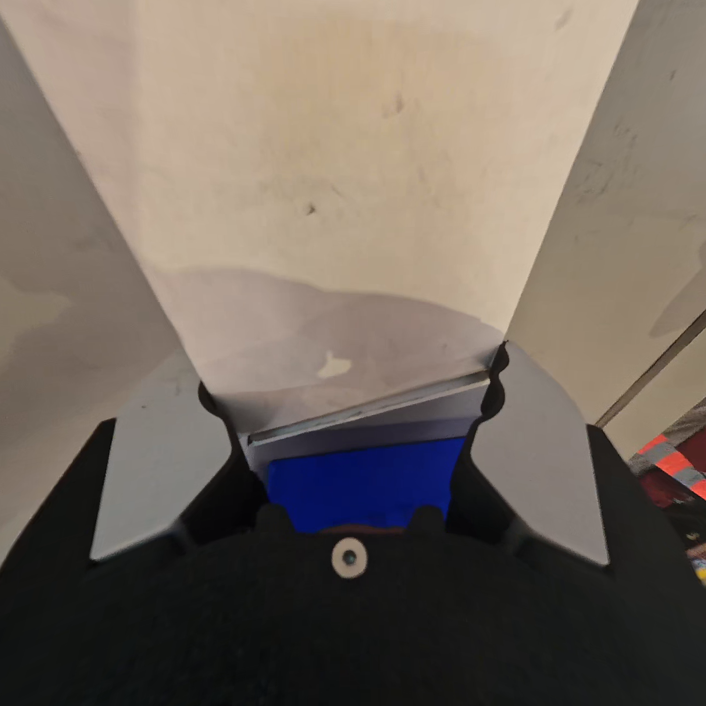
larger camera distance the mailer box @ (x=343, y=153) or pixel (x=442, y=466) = pixel (x=442, y=466)
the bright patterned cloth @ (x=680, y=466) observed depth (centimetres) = 127
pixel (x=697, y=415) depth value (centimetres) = 268
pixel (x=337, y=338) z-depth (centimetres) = 9
